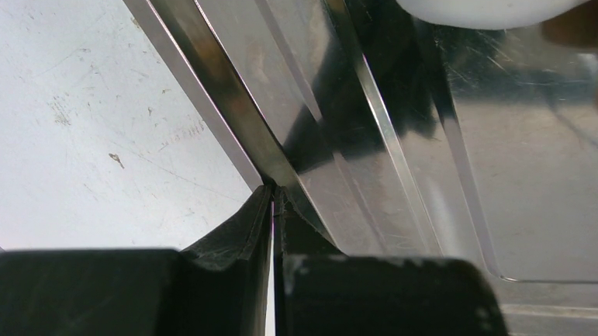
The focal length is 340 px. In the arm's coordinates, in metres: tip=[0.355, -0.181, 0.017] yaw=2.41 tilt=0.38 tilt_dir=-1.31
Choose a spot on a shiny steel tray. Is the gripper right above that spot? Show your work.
Shiny steel tray: at (428, 130)
Spot straight below the gripper: (280, 180)
Gap right in the picture: about 0.055 m
Gap up in the picture: about 0.039 m
Picture right, in the arm's axes = (cos(yaw), sin(yaw)) = (cos(2.41), sin(2.41)) = (-0.744, 0.668)
Picture up, in the arm's axes = (-sin(yaw), cos(yaw)) = (-0.668, -0.744)
Move = gap right * picture right + gap up * picture up = 0.055 * (-0.744, 0.668) + 0.039 * (-0.668, -0.744) = (-0.067, 0.008) m
Target = tip + move = (0.355, -0.181) + (-0.067, 0.008) = (0.288, -0.173) m
Length of the move = sqrt((-0.067)^2 + 0.008^2) = 0.067 m
Lined up (within 0.02 m)? 0.067 >= 0.02, so no
